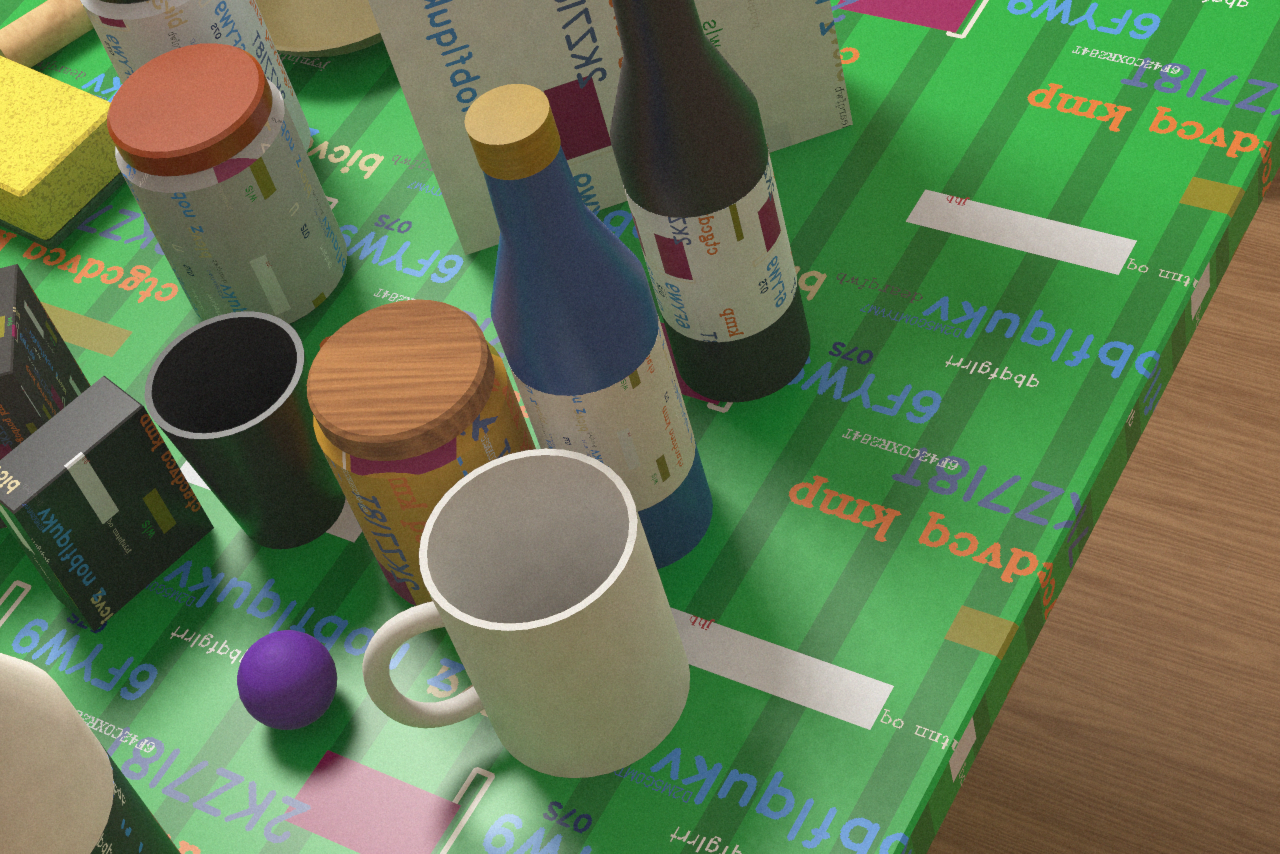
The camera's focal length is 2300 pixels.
* **the ball located at (287,680) camera distance:** 0.90 m.
* **the jar located at (410,421) depth estimate:** 0.86 m.
* **the box located at (99,502) depth estimate:** 0.95 m.
* **foreground pick, the bottle located at (584,324) vs the spot at (1277,764):** The bottle located at (584,324).
* **the spot at (1045,160) observed depth:** 1.05 m.
* **the spot at (393,679) camera distance:** 0.94 m.
* **the spot at (49,364) z distance from camera:** 1.01 m.
